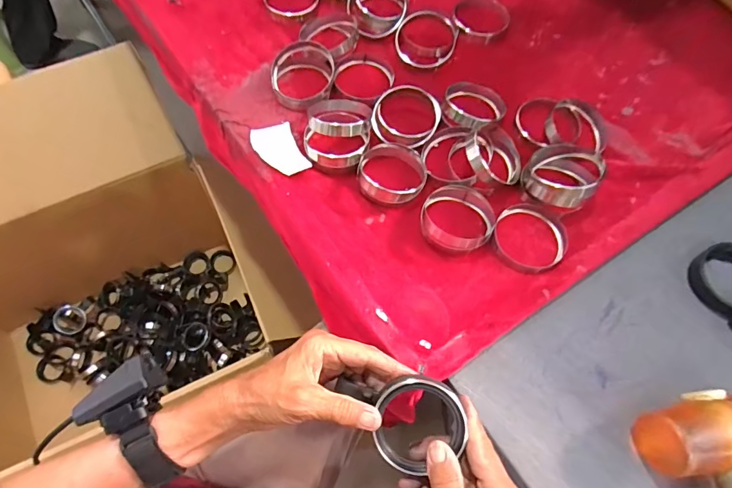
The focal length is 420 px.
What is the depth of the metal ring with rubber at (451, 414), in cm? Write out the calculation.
Edge pixels: (420, 374), (420, 477)
True span ≈ 7.9 cm
Span in pixels = 477 - 374 = 103 px
Depth = focal length · true span / span in pixels = 420 · 7.9 / 103 = 32.2 cm
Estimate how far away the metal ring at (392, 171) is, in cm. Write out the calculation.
Edge pixels: (357, 175), (427, 175)
True span ≈ 7.2 cm
Span in pixels = 427 - 357 = 70 px
Depth = focal length · true span / span in pixels = 420 · 7.2 / 70 = 43.2 cm
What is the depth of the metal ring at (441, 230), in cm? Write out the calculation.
Edge pixels: (419, 218), (496, 218)
True span ≈ 7.7 cm
Span in pixels = 496 - 419 = 77 px
Depth = focal length · true span / span in pixels = 420 · 7.7 / 77 = 42.0 cm
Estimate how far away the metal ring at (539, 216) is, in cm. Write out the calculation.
Edge pixels: (493, 238), (567, 238)
True span ≈ 7.4 cm
Span in pixels = 567 - 493 = 74 px
Depth = focal length · true span / span in pixels = 420 · 7.4 / 74 = 42.0 cm
